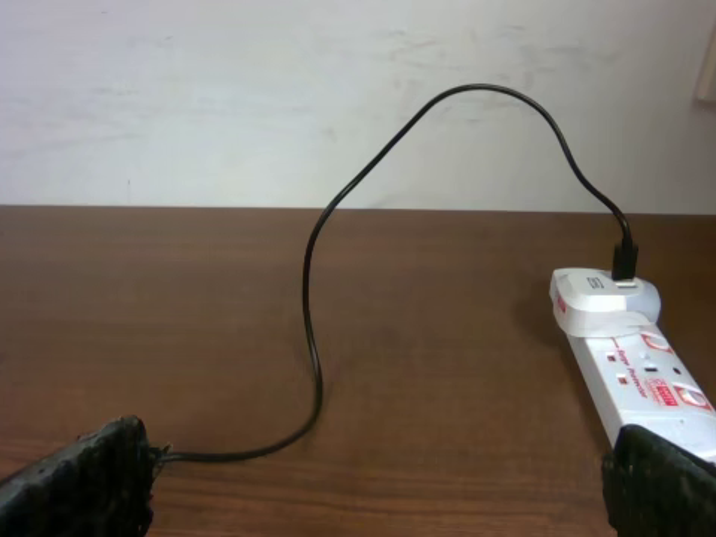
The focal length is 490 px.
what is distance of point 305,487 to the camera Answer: 27.8 cm
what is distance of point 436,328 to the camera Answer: 40.1 cm
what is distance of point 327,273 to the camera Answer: 48.5 cm
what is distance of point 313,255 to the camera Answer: 51.7 cm
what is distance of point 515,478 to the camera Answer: 27.6 cm
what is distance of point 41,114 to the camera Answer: 59.6 cm
